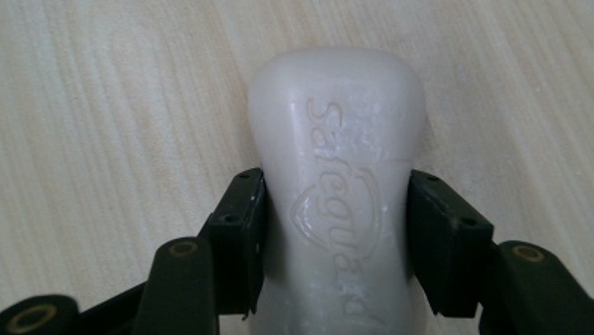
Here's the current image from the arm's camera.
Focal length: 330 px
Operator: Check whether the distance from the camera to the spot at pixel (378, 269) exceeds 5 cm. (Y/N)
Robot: Y.
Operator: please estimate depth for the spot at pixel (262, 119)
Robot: About 7.7 cm.
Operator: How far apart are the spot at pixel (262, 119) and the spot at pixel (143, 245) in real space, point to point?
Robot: About 6.8 cm.
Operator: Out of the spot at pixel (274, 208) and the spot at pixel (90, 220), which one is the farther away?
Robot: The spot at pixel (90, 220).
